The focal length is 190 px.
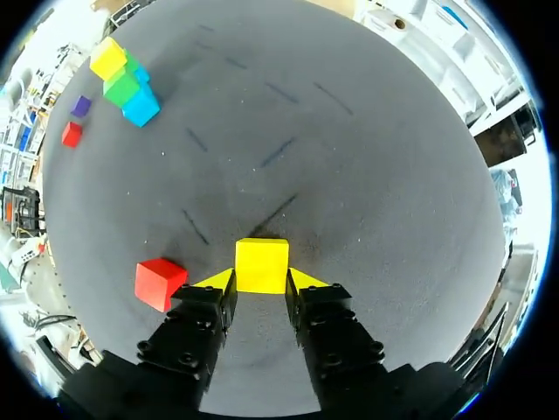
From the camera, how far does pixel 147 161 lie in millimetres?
147

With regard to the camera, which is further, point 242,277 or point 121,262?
point 121,262

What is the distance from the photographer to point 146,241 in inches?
5.50

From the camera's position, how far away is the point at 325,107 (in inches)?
5.47

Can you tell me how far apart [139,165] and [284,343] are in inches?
8.28

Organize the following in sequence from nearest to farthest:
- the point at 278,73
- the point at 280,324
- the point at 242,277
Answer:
1. the point at 242,277
2. the point at 280,324
3. the point at 278,73

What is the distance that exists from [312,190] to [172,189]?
114mm

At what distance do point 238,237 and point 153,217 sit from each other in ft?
0.266

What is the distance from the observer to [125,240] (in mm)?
142

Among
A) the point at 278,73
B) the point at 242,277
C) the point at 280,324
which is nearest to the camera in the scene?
the point at 242,277

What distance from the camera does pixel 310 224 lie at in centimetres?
13.1

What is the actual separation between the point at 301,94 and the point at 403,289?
0.652 ft

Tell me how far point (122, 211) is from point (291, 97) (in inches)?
7.68

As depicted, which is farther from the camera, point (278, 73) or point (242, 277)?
point (278, 73)

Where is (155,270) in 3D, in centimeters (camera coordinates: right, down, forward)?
(-8.0, 4.8, 10.8)

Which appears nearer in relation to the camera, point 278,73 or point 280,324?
point 280,324

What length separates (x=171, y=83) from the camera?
0.513 feet

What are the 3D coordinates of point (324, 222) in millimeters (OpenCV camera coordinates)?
(42, 14, 130)

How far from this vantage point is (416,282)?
0.117 metres

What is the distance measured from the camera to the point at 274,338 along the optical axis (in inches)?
4.84

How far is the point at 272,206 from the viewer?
0.440 ft

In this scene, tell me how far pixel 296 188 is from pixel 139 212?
0.142m

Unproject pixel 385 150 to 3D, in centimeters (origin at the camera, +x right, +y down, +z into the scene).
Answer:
(10.3, -4.5, 13.1)
